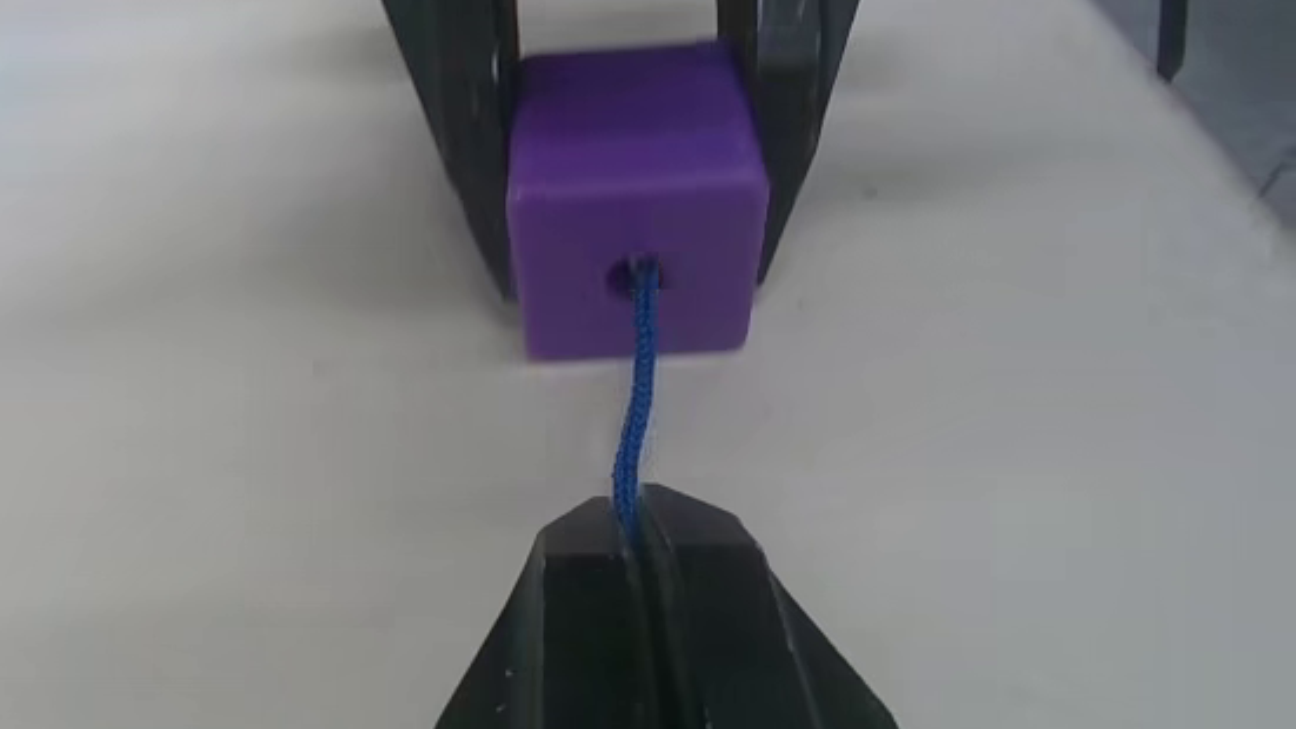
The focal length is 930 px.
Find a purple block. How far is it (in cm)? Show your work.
Location: (636, 163)
Opposite edges: (508, 209), (768, 193)
Apparent size = sqrt((768 - 508)^2 + (209 - 193)^2) = 260 px
True size ≈ 2.9 cm
Distance = focal length * true size / apparent size = 930 * 2.9 / 260 = 10.4 cm
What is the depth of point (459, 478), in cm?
11.5
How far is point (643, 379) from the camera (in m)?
0.116
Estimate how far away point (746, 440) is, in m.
0.114
